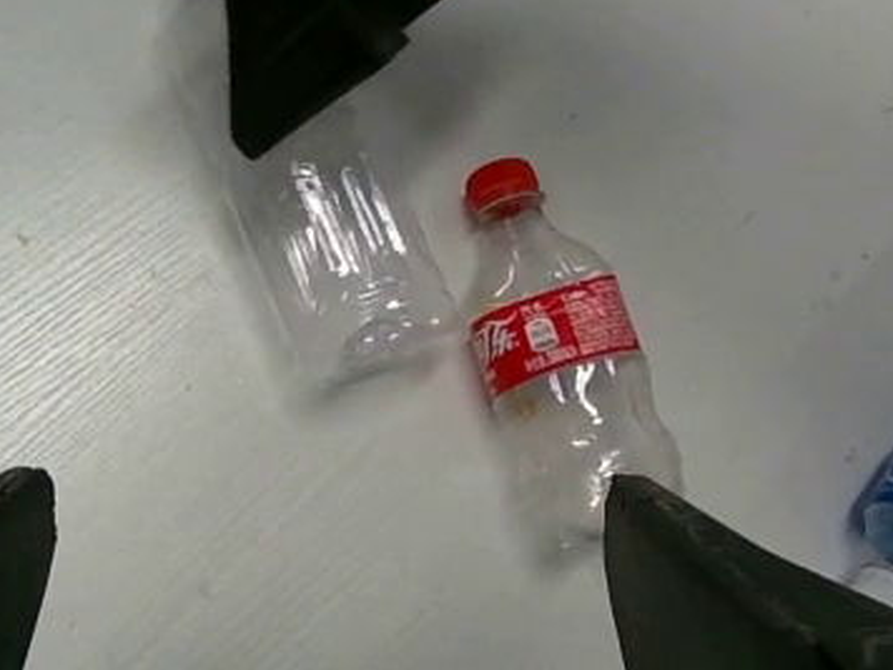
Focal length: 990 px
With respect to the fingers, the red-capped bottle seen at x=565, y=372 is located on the right.
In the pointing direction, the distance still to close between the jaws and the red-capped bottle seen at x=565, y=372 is 15.4cm.
